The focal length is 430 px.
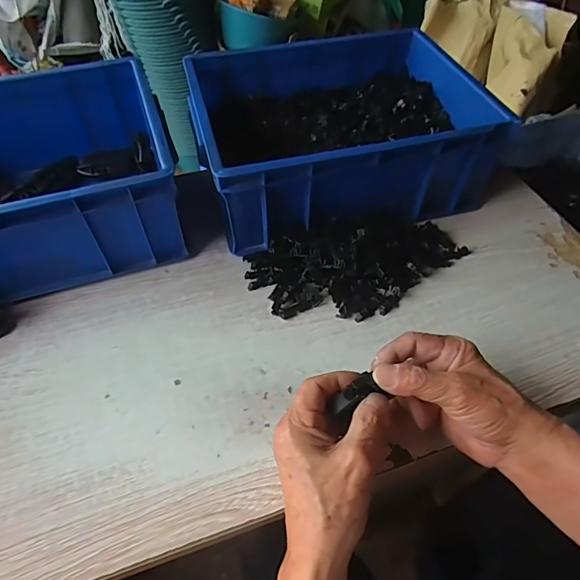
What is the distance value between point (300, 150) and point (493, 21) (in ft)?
3.90

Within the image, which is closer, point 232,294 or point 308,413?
point 308,413

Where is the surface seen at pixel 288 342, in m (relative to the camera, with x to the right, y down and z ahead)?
(-0.002, 0.054, 0.439)

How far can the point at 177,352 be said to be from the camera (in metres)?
0.43

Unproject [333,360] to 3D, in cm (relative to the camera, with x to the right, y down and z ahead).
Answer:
(4.3, 7.1, 42.6)

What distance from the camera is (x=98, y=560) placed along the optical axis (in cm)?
32.1

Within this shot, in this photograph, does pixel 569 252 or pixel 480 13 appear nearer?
pixel 569 252

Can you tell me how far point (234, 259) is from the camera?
50.5 centimetres

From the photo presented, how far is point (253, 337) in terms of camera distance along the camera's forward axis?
1.459 ft

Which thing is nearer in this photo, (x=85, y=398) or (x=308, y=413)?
(x=308, y=413)

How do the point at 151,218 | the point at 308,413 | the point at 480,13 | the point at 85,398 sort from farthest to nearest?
the point at 480,13 → the point at 151,218 → the point at 85,398 → the point at 308,413

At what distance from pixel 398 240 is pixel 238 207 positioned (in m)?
0.19

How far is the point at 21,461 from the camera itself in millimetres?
364

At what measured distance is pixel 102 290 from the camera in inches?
18.94

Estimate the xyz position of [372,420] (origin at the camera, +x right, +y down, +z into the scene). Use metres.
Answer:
(0.061, 0.096, 0.312)

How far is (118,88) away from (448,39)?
1.29 meters

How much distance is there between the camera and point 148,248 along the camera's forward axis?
0.47 meters

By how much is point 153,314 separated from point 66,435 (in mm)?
141

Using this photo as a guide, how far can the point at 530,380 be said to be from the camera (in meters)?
0.41

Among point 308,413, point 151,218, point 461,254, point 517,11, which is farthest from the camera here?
point 517,11

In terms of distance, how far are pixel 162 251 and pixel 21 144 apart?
0.28 m

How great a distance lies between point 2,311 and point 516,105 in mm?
1315

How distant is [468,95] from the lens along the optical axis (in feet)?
1.70
